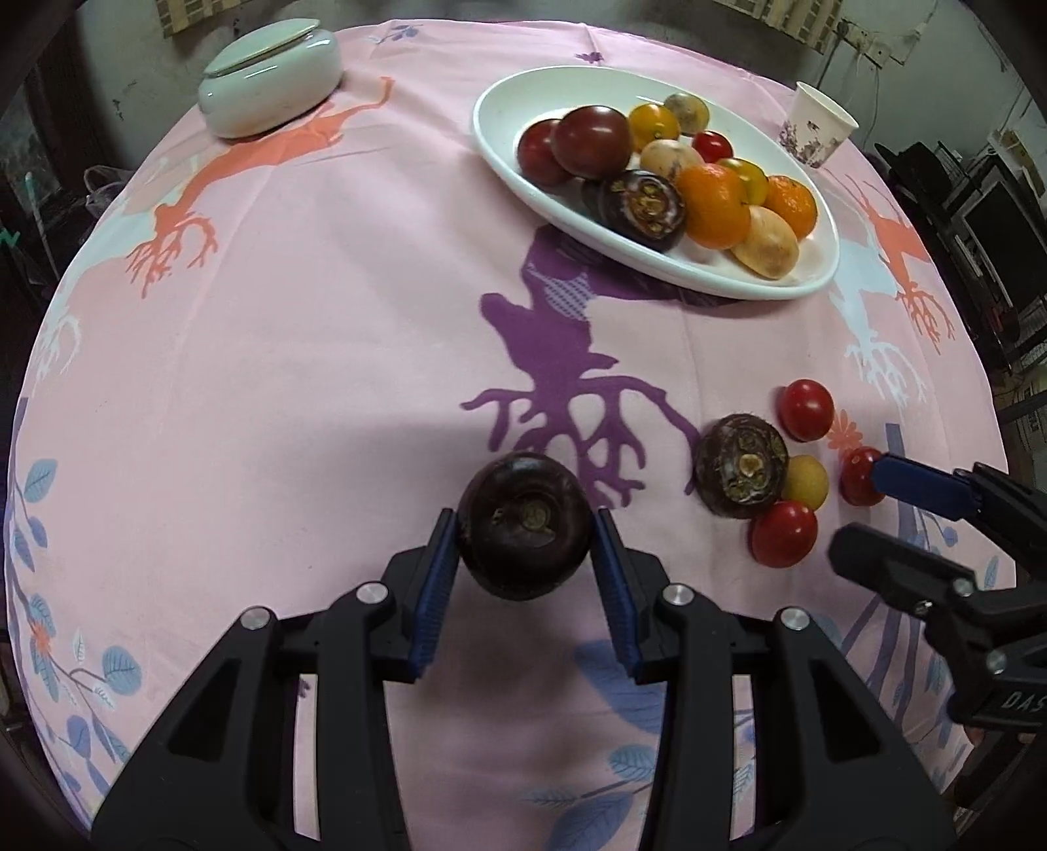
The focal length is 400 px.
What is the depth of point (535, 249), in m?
0.191
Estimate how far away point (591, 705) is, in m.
0.123
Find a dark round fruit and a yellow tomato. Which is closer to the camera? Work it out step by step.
Dark round fruit: at (525, 518), depth ≈ 11.0 cm
Yellow tomato: at (750, 173), depth ≈ 18.2 cm
Depths: 11.0 < 18.2
Closer: dark round fruit
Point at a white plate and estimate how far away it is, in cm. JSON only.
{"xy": [525, 99], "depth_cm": 22.3}
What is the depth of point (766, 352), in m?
0.185
